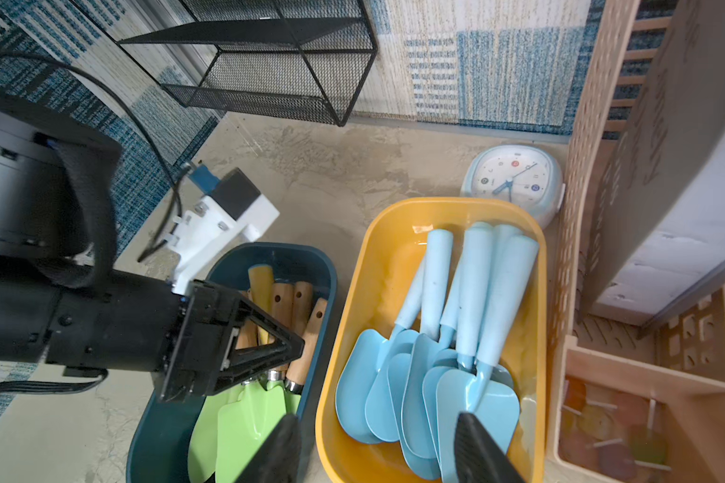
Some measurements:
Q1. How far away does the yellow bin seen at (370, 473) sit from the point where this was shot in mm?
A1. 251

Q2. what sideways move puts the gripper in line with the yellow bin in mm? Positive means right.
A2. -6

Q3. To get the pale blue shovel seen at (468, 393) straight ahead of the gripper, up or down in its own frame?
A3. down

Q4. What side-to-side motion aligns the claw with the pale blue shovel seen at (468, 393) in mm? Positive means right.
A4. 73

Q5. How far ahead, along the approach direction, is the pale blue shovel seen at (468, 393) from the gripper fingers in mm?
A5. 124

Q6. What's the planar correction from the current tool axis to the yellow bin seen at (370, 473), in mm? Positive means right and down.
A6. -6, 167

